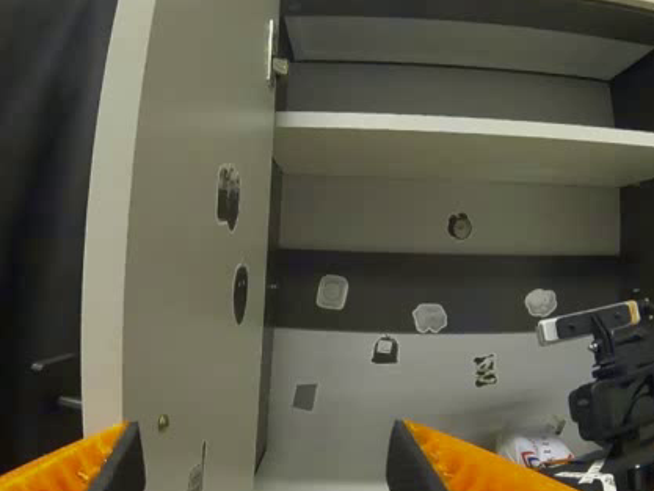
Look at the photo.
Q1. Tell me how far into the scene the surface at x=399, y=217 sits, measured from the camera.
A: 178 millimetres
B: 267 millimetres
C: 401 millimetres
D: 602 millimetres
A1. D

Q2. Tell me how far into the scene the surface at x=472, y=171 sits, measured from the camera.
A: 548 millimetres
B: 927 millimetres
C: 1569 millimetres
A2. A

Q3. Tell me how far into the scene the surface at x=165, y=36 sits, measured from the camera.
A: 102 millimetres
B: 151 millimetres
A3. B

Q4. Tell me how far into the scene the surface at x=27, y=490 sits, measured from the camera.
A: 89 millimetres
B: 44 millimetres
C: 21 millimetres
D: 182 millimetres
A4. A

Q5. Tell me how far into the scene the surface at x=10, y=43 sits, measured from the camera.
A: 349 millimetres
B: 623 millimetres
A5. B

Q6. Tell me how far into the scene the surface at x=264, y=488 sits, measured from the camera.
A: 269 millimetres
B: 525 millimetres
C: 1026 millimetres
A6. B

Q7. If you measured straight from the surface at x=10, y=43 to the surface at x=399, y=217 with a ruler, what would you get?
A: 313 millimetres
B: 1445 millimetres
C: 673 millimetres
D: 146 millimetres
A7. C

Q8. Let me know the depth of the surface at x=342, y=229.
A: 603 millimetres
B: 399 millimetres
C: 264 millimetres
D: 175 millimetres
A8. A

